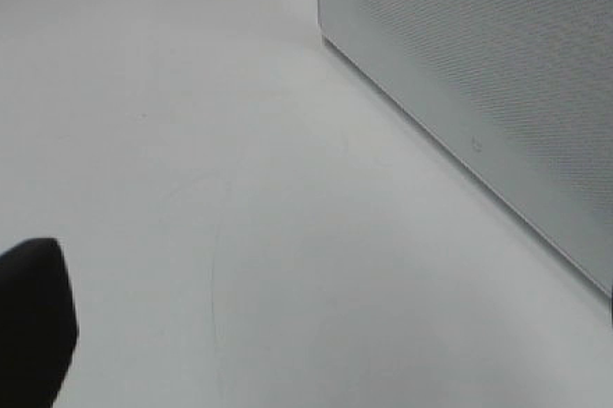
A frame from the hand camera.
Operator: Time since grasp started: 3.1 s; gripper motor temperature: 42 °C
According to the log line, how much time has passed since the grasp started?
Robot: 3.1 s
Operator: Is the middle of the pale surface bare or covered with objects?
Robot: The middle of the pale surface is bare, apart from faint marks.
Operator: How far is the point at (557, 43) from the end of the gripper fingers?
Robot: approximately 24.6 cm
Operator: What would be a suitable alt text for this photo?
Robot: A wrist-camera view of a pale, lightly marked surface with a grey textured panel at the upper right and a dark gripper tip at the lower left.
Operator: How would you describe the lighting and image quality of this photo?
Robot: The lighting is soft and a little dull, and the image is low in resolution and slightly blurry.
